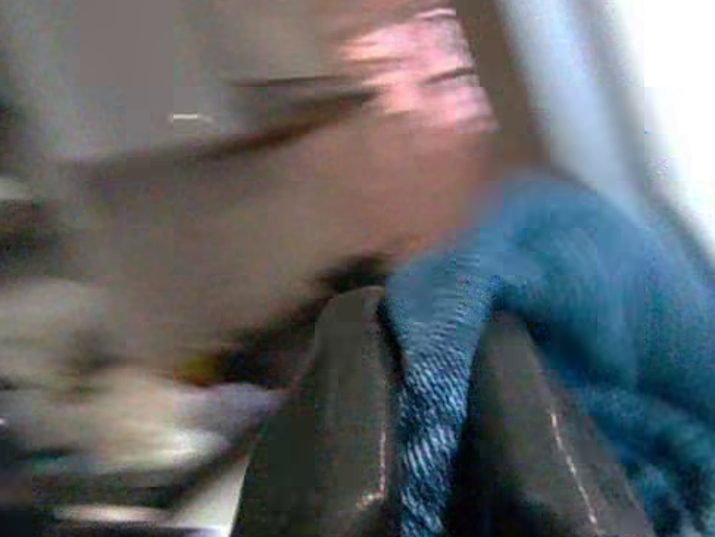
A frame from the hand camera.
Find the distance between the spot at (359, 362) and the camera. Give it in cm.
6.7cm

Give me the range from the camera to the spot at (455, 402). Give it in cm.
6.7cm

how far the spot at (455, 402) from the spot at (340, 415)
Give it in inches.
0.6in

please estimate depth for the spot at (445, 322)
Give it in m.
0.072m

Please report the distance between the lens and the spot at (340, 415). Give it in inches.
2.4in

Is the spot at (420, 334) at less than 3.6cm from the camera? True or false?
false

